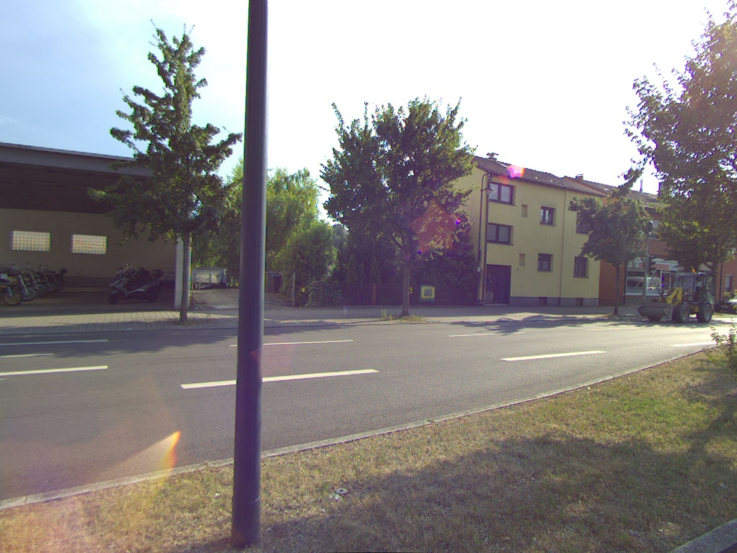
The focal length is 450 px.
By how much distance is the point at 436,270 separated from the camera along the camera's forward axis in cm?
2393

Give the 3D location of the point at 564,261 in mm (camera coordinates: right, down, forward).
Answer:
(12401, -934, 28402)

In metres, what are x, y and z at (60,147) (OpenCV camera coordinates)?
(-10.08, -4.06, 15.10)

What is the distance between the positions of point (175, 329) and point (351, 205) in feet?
24.3

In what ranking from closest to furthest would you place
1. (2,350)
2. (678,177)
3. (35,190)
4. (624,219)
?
(678,177)
(2,350)
(35,190)
(624,219)

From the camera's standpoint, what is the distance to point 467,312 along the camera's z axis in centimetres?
1956

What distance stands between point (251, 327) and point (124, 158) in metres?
8.29

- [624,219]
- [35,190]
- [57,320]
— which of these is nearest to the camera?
[57,320]

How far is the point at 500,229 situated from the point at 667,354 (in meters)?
18.4

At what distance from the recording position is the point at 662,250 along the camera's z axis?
33.6 m

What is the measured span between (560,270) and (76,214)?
32.7 m

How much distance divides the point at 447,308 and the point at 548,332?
780 centimetres

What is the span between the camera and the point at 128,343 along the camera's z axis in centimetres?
936

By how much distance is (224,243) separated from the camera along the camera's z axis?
2714 centimetres

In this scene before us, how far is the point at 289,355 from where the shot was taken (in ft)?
27.4

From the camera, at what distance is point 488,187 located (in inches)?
939

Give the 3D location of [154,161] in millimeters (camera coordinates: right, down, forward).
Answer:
(-6225, -3227, 13375)

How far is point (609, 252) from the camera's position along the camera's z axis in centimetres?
2319

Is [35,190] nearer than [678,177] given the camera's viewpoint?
No

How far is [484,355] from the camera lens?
28.9ft

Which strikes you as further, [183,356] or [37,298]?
[37,298]

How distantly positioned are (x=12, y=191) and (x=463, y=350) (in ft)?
85.0

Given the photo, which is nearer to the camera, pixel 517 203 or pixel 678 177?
pixel 678 177
